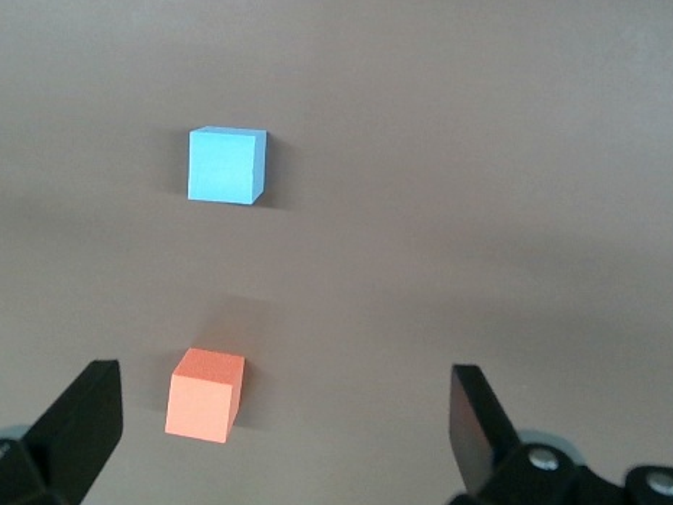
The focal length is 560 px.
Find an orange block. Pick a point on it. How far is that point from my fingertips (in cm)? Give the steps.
Where the fingertips would meet: at (290, 376), depth ≈ 16.4 cm
Orange block: at (206, 379), depth ≈ 53.8 cm
Forward = object depth - fingertip depth = 53.8 - 16.4 = 37.4 cm
Right of the fingertips ≈ -10.6 cm
Down from the fingertips ≈ 14.0 cm
Distance = √(forward² + right² + down²) = √(37.4² + (-10.6)² + 14.0²) = 41.3 cm
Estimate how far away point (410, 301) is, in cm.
56.7
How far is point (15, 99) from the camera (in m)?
0.55
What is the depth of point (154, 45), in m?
0.54
